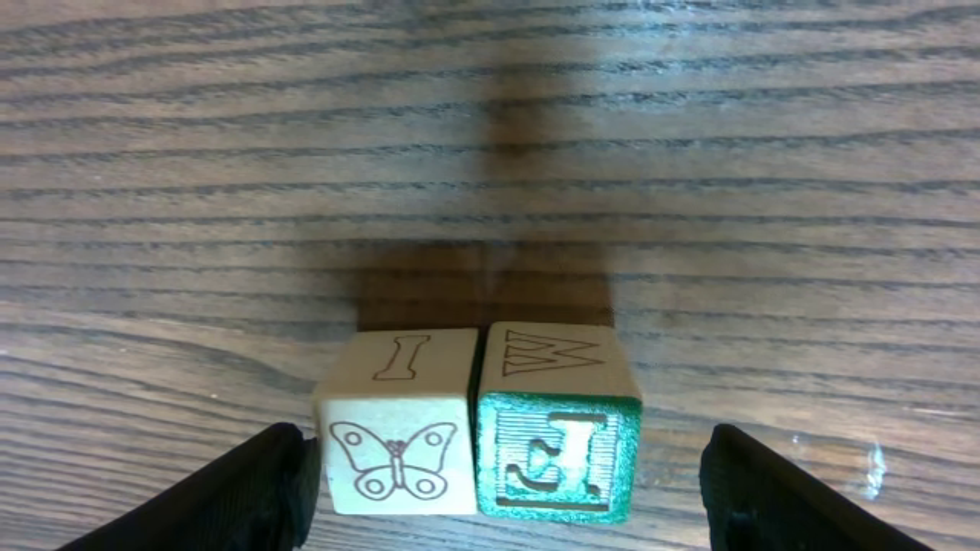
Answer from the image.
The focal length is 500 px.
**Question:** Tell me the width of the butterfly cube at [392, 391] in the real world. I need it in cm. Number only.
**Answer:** 3.0

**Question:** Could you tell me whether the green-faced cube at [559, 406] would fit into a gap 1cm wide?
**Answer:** nope

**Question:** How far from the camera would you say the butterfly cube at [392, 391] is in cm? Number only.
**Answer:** 9.5

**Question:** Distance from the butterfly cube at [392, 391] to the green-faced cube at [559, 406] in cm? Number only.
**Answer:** 3.2

